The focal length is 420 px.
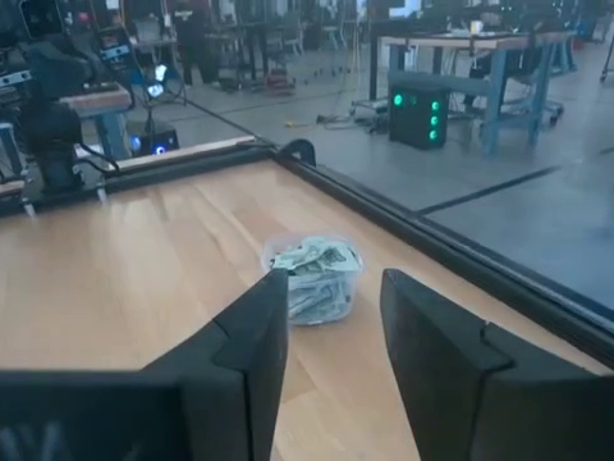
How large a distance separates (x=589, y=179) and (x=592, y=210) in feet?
1.745

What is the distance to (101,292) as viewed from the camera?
43.1 cm

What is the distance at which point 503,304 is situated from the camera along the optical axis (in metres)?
0.379

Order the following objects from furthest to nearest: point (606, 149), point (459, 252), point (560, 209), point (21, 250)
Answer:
1. point (606, 149)
2. point (560, 209)
3. point (21, 250)
4. point (459, 252)

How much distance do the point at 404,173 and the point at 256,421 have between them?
3.219 metres

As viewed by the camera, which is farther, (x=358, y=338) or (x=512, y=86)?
(x=512, y=86)

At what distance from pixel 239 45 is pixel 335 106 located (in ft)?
4.722

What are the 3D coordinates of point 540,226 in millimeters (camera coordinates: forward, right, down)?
(2393, 1330, -26)

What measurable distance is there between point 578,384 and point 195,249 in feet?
1.604

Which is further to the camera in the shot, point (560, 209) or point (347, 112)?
point (347, 112)

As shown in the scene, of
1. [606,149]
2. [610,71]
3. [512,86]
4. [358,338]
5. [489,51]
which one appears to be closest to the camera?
[358,338]

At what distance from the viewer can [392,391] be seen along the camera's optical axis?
11.79 inches

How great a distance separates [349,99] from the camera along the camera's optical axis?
4605mm

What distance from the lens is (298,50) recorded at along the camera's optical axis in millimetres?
5061

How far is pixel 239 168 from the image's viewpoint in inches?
30.03

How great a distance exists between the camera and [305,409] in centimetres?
29.0

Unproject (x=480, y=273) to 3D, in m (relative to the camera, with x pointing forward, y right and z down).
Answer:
(0.400, 0.165, 0.041)

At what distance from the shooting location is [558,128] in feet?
12.705

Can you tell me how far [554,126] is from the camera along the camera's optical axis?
391.6 centimetres

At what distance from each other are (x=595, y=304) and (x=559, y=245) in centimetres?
50.4

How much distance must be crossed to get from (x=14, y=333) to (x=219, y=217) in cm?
27.7

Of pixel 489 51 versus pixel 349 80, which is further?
pixel 349 80

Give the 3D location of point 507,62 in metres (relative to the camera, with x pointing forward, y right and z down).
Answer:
(3.358, 1.605, -1.351)
